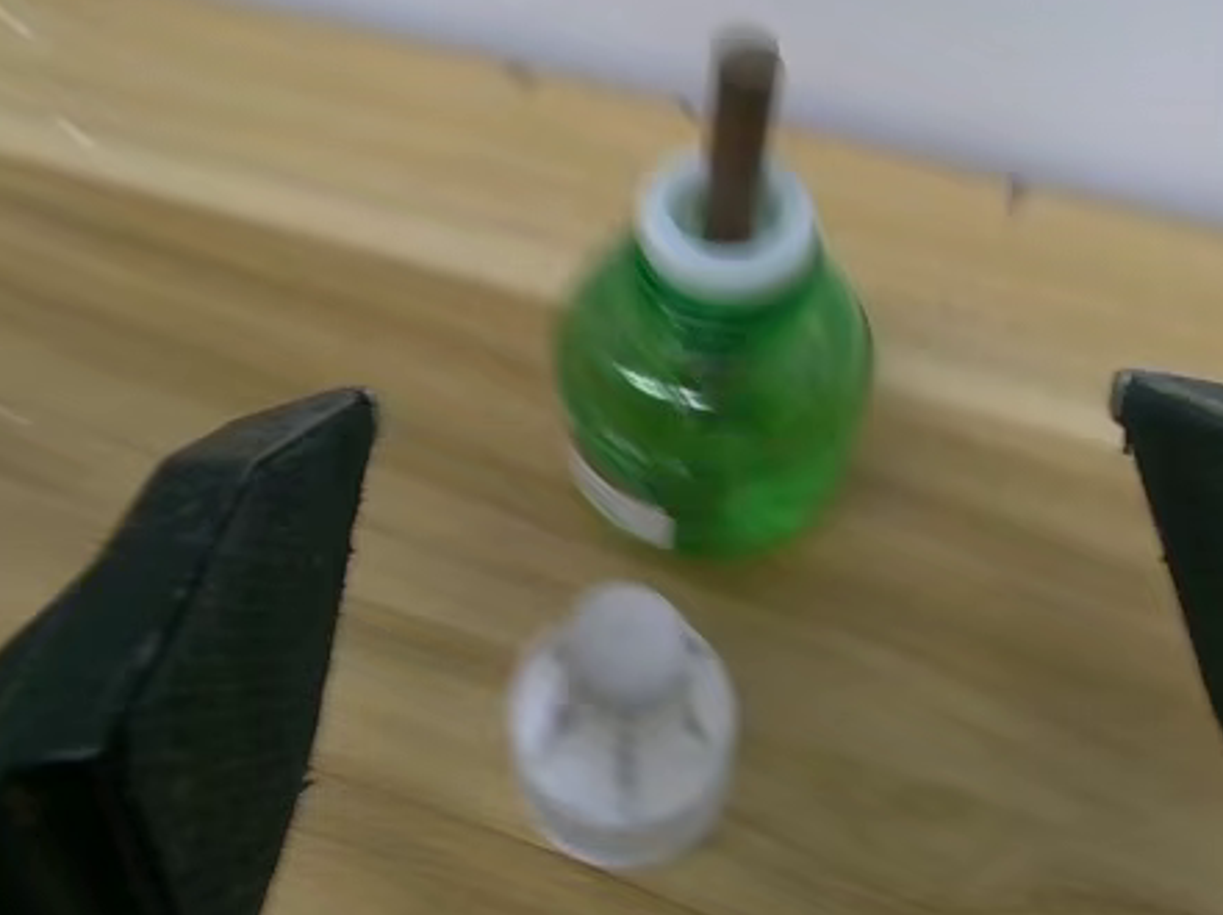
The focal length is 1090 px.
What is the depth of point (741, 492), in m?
0.147
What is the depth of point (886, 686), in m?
0.150
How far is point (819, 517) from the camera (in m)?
0.166
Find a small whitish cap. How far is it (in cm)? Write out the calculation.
Pixel: (622, 719)
Edge pixels: (508, 726), (736, 726)
Size in pixels = 736 − 508 = 228 px
Real size ≈ 2.8 cm
Distance from the camera = focal length × real size ÷ size in pixels = 1090 × 2.8 ÷ 228 = 13.4 cm
